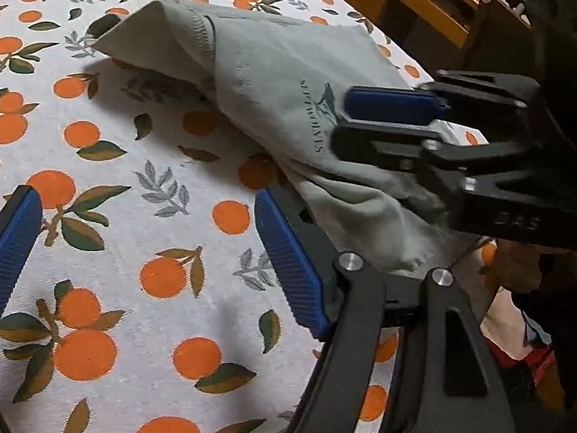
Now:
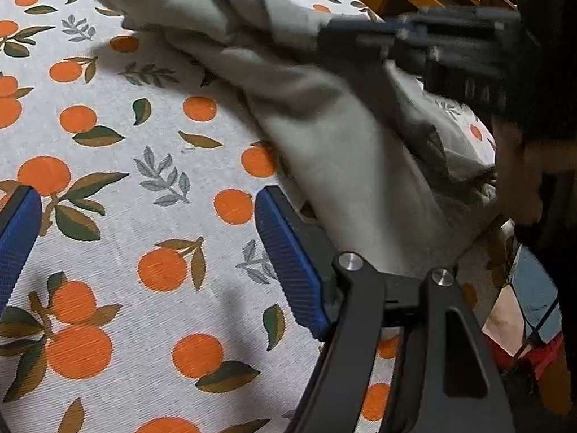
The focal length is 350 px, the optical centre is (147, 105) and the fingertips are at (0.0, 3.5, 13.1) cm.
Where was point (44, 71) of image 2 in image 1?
[48, 88]
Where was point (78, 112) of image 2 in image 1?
[82, 127]
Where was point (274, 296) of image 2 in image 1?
[269, 302]
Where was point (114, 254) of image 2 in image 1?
[117, 263]
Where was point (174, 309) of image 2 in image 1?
[173, 315]
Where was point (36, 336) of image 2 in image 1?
[44, 340]
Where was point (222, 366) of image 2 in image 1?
[219, 368]
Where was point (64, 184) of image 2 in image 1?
[69, 197]
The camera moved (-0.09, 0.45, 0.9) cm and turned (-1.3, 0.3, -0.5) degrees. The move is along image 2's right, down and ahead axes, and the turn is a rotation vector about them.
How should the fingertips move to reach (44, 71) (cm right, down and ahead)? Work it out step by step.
Match in image 1: (48, 88)
Lens distortion: small
Without the rotation = (48, 88) rotated by (1.3, -0.3, 0.5) degrees = (46, 79)
Parallax in y = 79 − 71 = 8 px, too small to triangulate
Depth ≈ 22.6 cm
Right of the camera ≈ -6.9 cm
Down from the camera ≈ -2.3 cm
Offset = (right, down, depth) − fingertips = (-6.9, -2.3, 22.6) − (0.0, 3.5, 13.1) = (-6.9, -5.8, 9.5) cm
Between the fingers? no
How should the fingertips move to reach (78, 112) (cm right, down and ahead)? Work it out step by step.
Match in image 1: (82, 127)
Lens distortion: small
Without the rotation = (82, 127) rotated by (1.3, -0.3, 0.5) degrees = (80, 118)
Parallax in y = 118 − 112 = 6 px, too small to triangulate
Depth ≈ 20.5 cm
Right of the camera = (x − centre x) × depth / focal length = (78 − 147) × 20.5 / 350 = -4.0 cm
Down from the camera = (y − centre y) × depth / focal length = (112 − 105) × 20.5 / 350 = 0.4 cm
Offset = (right, down, depth) − fingertips = (-4.0, 0.4, 20.5) − (0.0, 3.5, 13.1) = (-4.0, -3.1, 7.4) cm
Between the fingers? no
